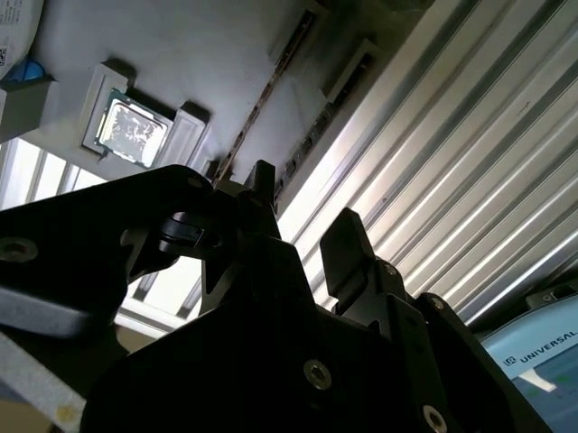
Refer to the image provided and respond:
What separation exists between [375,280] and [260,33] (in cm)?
15.3

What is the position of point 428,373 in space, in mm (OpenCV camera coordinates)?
(30, 34, 75)

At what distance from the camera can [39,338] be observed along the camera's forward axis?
0.203 ft

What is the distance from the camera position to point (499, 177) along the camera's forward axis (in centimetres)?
24.5

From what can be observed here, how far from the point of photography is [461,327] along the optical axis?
0.103 meters

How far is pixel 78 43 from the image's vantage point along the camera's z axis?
0.195m

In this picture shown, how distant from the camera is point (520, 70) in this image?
8.27 inches

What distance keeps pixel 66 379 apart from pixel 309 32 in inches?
6.76

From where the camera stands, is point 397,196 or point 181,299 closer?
point 397,196

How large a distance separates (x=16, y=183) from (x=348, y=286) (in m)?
0.245

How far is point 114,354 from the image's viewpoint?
0.214ft

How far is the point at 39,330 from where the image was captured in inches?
2.49

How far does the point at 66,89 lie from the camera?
20.7 cm

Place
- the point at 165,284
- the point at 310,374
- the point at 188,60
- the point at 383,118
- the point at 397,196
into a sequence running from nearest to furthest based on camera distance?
1. the point at 310,374
2. the point at 188,60
3. the point at 383,118
4. the point at 397,196
5. the point at 165,284

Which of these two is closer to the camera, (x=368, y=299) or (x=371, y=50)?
(x=368, y=299)

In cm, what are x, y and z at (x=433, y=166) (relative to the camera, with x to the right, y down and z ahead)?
(9.8, -3.3, 24.0)

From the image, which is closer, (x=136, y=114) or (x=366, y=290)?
(x=366, y=290)

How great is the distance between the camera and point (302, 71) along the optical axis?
0.669ft

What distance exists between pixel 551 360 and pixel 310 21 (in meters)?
0.316

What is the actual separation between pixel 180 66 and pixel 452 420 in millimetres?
205

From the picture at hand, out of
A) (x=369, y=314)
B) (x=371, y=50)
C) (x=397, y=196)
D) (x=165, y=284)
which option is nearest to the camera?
(x=369, y=314)

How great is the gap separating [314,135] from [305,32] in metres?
0.057

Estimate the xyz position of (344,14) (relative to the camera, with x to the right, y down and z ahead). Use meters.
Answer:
(0.030, -0.108, 0.191)
